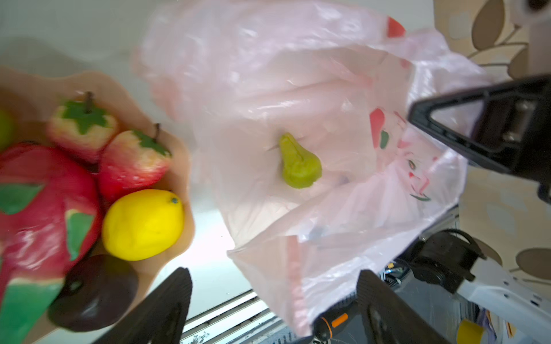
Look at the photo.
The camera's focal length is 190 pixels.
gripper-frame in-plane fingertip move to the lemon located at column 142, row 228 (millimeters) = left: 125 / down: 40
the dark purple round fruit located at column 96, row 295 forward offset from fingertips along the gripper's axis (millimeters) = 41
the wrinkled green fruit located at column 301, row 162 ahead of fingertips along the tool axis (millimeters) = 204
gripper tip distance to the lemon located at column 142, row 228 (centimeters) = 15
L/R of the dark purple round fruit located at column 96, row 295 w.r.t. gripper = left
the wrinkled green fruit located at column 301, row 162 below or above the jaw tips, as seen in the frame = above
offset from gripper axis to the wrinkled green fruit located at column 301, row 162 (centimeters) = right: 4 / down: 3
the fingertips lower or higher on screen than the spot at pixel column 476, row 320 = higher
